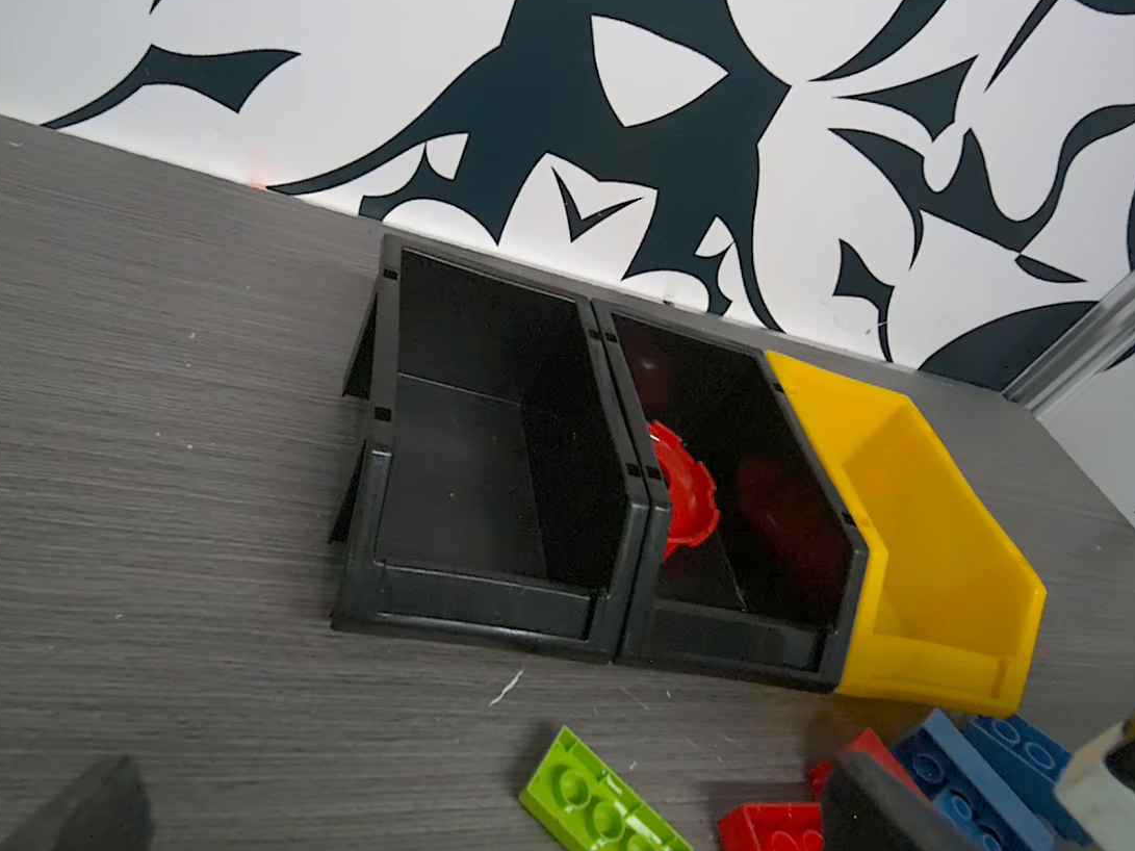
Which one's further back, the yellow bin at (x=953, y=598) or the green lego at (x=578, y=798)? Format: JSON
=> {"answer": "yellow bin"}
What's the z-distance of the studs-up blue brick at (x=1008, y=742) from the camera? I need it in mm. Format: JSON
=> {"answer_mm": 362}
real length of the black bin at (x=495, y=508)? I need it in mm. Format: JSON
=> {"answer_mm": 187}
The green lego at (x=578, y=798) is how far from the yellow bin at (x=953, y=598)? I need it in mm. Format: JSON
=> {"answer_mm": 270}
